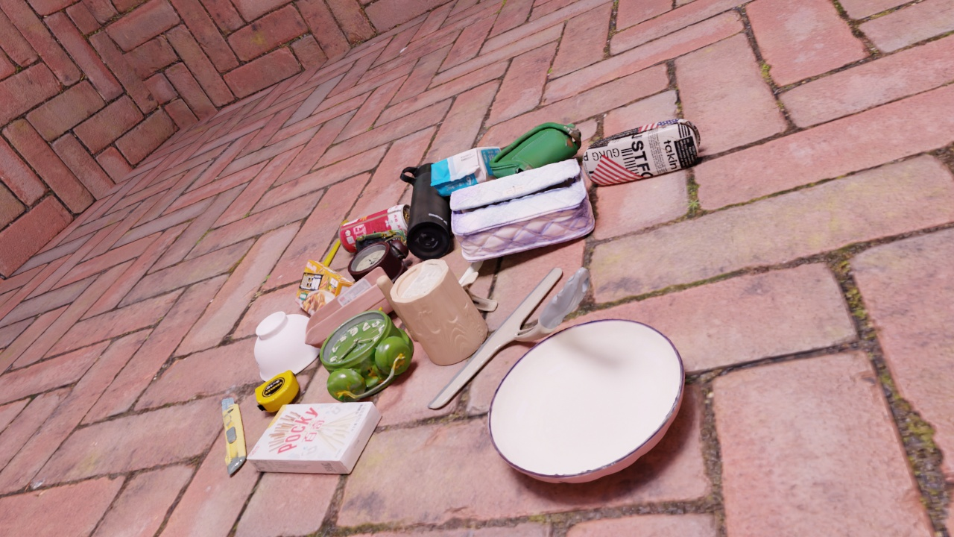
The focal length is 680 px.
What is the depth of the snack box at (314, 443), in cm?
81.4
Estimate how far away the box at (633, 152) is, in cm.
96.6
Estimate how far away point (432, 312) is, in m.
0.803
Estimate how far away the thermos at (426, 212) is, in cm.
113.6
